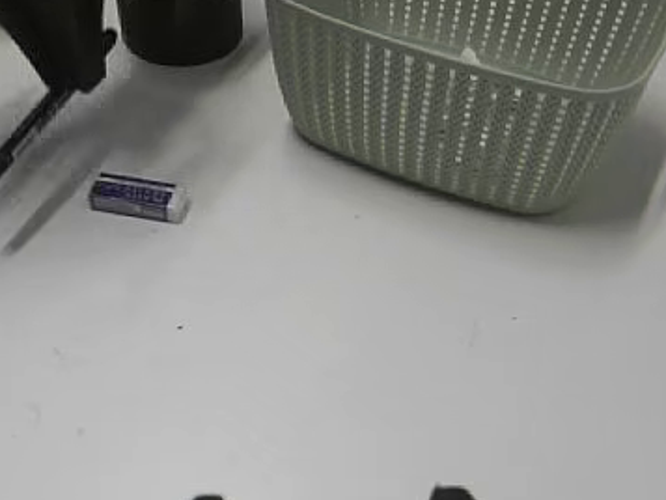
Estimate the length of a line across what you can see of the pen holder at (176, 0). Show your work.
True size: about 7.5 cm
Edge pixels: (118, 13), (241, 13)
Size in the image = 241 - 118 = 123 px
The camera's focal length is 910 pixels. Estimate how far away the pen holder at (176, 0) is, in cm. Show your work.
Depth = focal length * true size / size in the image = 910 * 7.5 / 123 = 55.5 cm
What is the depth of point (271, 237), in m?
0.480
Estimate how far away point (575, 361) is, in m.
0.438
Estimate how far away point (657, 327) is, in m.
0.455
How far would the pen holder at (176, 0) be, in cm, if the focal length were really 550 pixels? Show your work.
Depth = focal length * true size / size in the image = 550 * 7.5 / 123 = 33.5 cm
